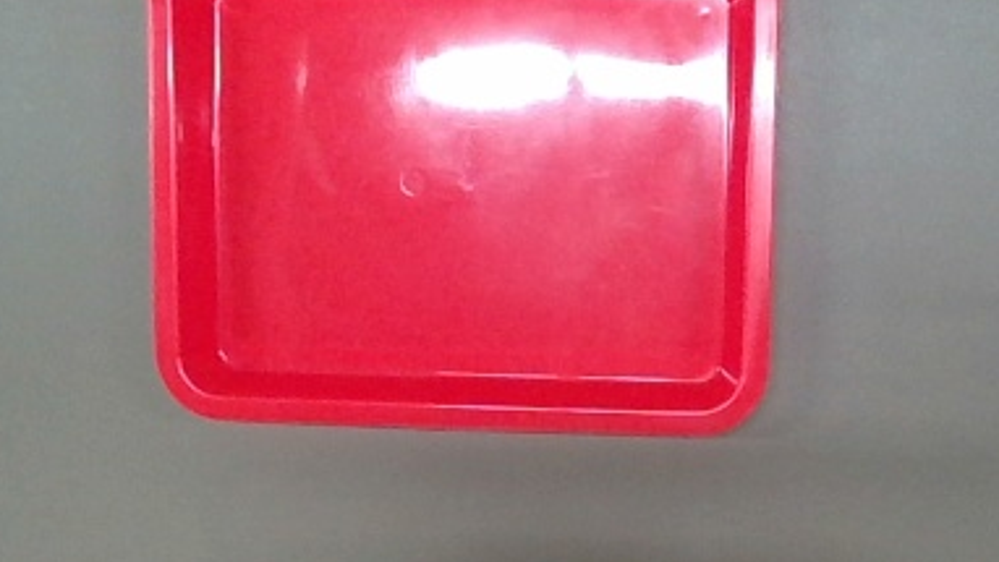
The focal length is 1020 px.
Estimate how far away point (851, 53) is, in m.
0.542
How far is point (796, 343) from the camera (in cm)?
55.8
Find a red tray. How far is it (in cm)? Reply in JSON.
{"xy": [192, 176], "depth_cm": 55.0}
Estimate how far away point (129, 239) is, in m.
0.573
